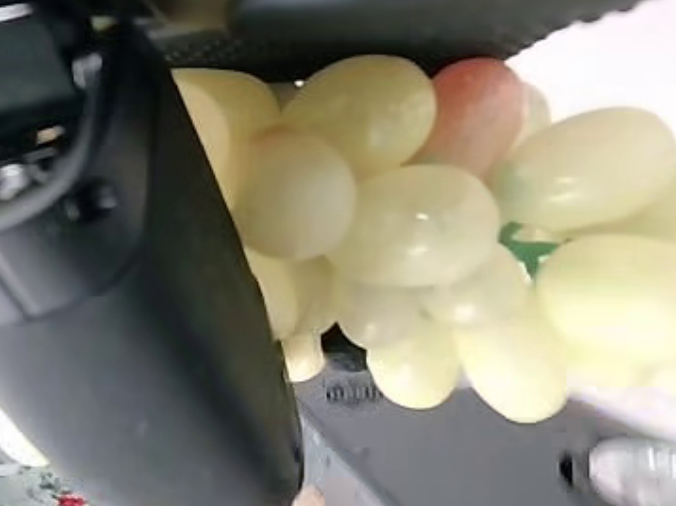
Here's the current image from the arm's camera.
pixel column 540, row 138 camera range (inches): 4.4
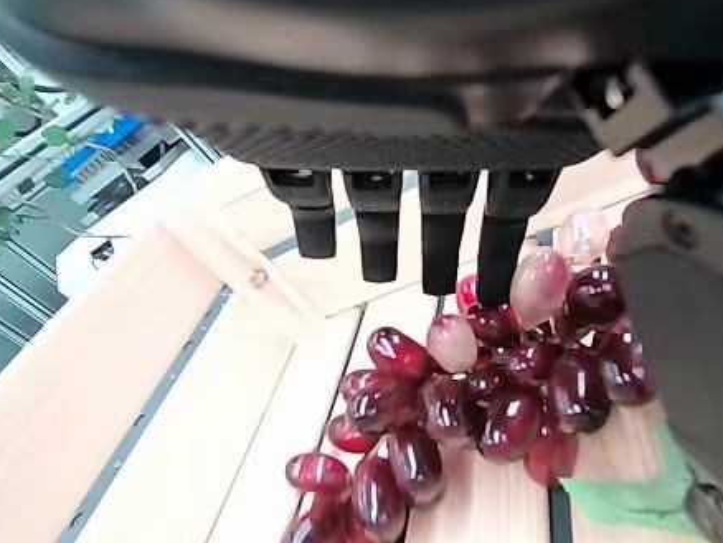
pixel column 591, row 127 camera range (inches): 2.6
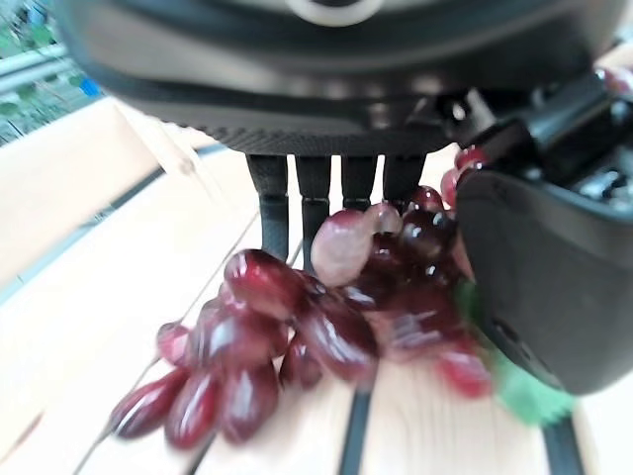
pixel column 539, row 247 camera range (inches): 2.4
